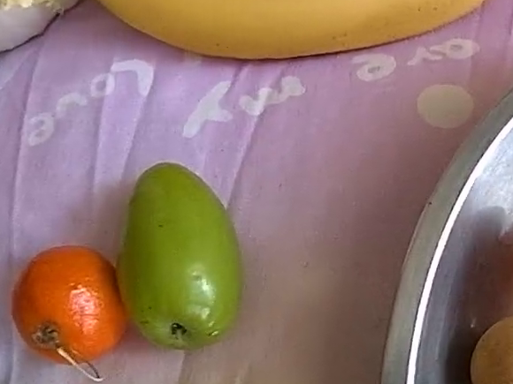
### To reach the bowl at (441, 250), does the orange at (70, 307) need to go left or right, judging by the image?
right

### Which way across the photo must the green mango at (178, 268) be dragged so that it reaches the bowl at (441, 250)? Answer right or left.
right

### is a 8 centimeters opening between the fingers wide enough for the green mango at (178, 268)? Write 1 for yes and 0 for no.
1

